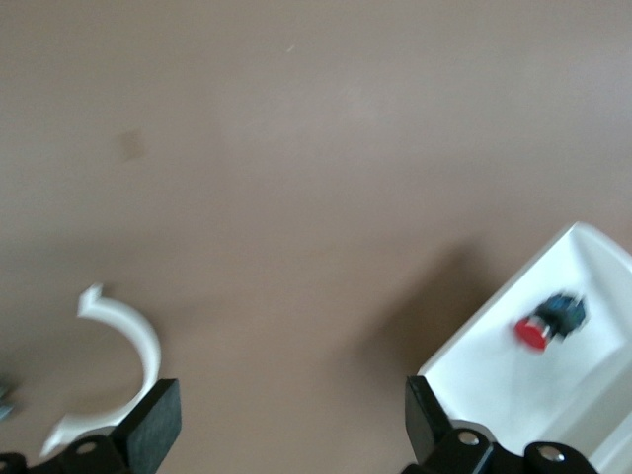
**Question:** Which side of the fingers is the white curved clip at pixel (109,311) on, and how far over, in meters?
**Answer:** About 0.233 m left.

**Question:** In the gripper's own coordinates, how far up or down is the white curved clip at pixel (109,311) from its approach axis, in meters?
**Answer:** It's 0.043 m down in the gripper's frame.

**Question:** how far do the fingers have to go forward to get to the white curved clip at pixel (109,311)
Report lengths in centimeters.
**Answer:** Something like 27.2 cm.

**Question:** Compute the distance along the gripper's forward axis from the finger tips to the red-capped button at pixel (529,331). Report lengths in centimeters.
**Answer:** 25.9 cm.

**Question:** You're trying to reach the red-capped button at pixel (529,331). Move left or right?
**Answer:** Should be right.

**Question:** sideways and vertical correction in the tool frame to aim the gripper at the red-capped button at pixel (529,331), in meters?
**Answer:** You'd move 0.247 m right and 0.062 m down.

